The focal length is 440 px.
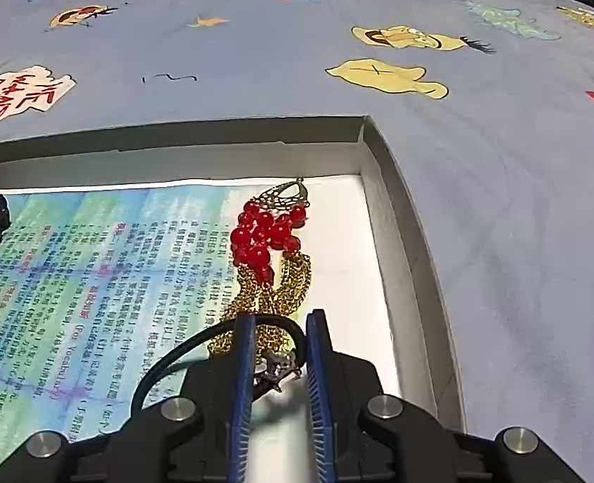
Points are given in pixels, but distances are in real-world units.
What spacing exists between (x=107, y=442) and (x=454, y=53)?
446 millimetres

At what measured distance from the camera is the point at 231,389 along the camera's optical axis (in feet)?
0.267

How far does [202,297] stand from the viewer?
6.68 inches

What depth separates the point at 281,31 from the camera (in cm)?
43.7

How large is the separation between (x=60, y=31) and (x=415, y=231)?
58.2cm

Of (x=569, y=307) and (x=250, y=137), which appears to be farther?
(x=250, y=137)

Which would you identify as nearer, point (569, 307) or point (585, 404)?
point (585, 404)

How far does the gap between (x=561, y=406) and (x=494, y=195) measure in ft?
0.405

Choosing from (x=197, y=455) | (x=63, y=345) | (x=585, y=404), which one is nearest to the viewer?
(x=197, y=455)

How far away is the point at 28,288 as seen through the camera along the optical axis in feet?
0.565

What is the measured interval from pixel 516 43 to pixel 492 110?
0.239 meters

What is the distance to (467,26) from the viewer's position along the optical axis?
488mm

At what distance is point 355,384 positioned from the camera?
3.33 inches

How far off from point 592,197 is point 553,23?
53.1 cm

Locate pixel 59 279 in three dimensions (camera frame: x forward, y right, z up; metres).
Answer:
(0.176, -0.107, -0.018)

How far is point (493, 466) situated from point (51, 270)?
0.192 m

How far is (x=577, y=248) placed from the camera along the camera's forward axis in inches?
7.38

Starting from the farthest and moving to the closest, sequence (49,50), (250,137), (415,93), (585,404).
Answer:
(49,50) → (415,93) → (250,137) → (585,404)

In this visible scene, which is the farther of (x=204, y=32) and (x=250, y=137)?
(x=204, y=32)

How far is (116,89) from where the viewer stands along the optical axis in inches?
13.06

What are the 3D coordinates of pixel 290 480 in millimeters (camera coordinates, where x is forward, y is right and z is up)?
(115, -1, -70)

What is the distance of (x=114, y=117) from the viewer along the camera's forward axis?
293mm

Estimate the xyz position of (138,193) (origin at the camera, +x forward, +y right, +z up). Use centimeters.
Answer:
(22.1, -8.5, 2.5)
